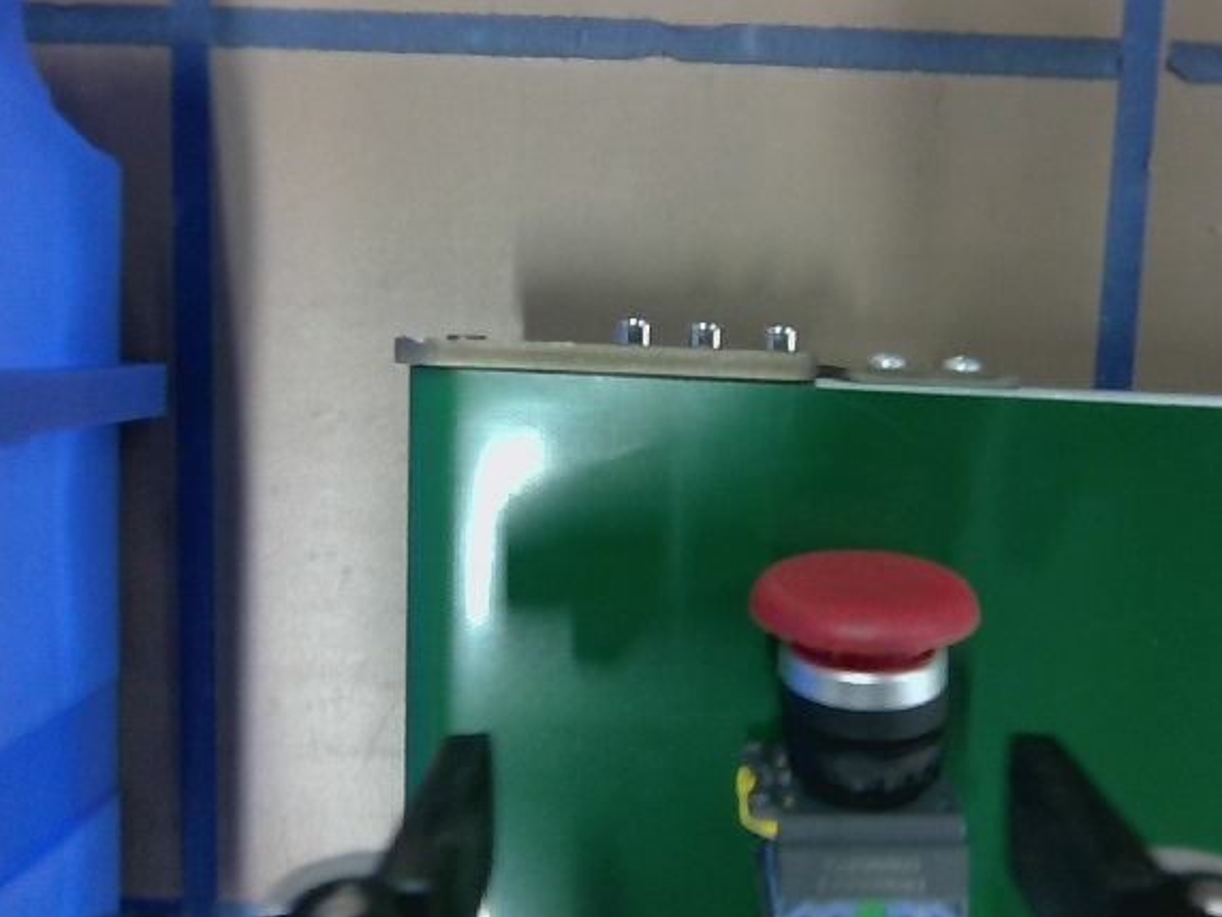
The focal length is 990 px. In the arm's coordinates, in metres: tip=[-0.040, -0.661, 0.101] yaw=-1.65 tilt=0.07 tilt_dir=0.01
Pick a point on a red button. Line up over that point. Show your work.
Red button: pixel (857, 610)
Going straight down, the gripper lands at: (750, 692)
Error right in the image ≈ 0.019 m
Error up in the image ≈ 0.021 m
Image right, in the arm's axes = (cos(yaw), sin(yaw)) = (cos(-1.65), sin(-1.65)) = (-0.079, -0.997)
Image up, in the arm's axes = (-sin(yaw), cos(yaw)) = (0.997, -0.079)
Move = error right · image right + error up · image up = 0.019 · (-0.079, -0.997) + 0.021 · (0.997, -0.079) = (0.019, -0.021) m
Goal = tip + move = (-0.040, -0.661) + (0.019, -0.021) = (-0.021, -0.682) m
Distance to move = √(0.019² + (-0.021)²) = 0.028 m
Lined up already (within 0.02 m)? 0.028 ≥ 0.02, so no
